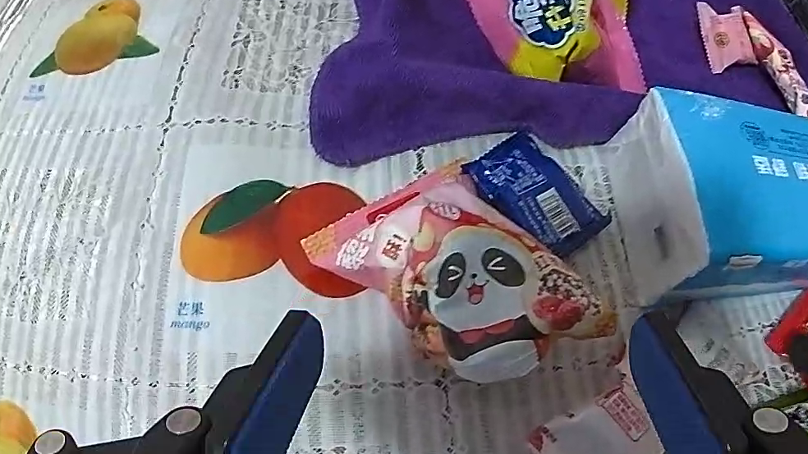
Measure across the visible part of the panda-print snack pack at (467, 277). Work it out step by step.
Actual size: about 5.0 cm
Endpoints: (412, 339), (514, 226)
Size in the image = sqrt((514 - 412)^2 + (339 - 226)^2) = 152 px
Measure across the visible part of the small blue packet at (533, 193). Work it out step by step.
Actual size: about 5.8 cm
Endpoints: (489, 150), (584, 244)
Size in the image = sqrt((584 - 489)^2 + (244 - 150)^2) = 134 px
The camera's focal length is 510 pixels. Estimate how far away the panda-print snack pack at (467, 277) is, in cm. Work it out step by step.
Depth = focal length * actual size / size in the image = 510 * 5.0 / 152 = 16.8 cm
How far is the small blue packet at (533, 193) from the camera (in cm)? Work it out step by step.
Depth = focal length * actual size / size in the image = 510 * 5.8 / 134 = 22.1 cm
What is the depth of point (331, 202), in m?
0.208
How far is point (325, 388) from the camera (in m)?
0.166
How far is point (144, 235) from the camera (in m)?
0.178
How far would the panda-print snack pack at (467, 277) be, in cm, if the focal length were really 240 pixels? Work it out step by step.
Depth = focal length * actual size / size in the image = 240 * 5.0 / 152 = 7.9 cm
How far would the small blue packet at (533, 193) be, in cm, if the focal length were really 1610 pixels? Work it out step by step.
Depth = focal length * actual size / size in the image = 1610 * 5.8 / 134 = 69.7 cm
